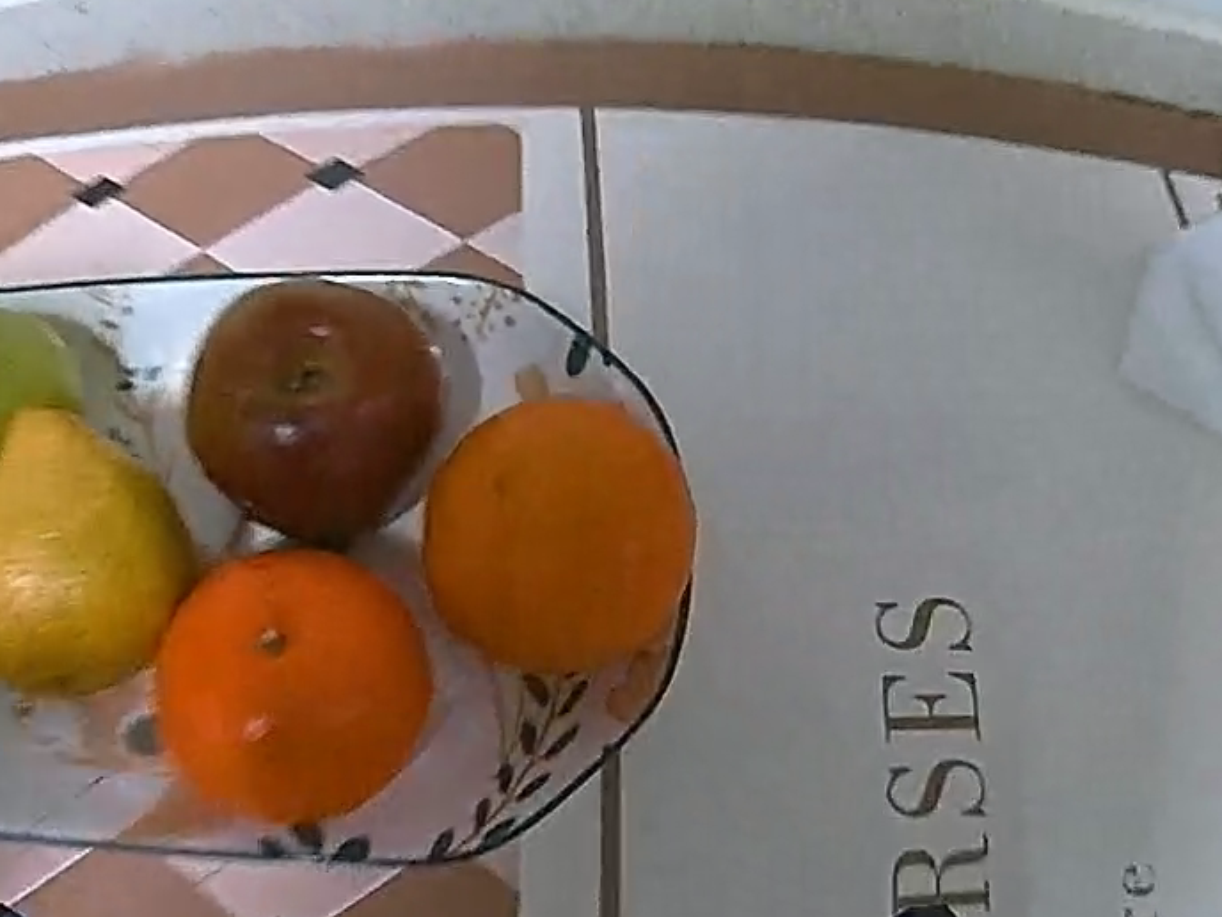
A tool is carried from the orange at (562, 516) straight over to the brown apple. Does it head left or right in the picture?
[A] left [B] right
[A] left

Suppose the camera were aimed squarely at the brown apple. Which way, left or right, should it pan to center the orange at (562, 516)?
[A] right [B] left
[A] right

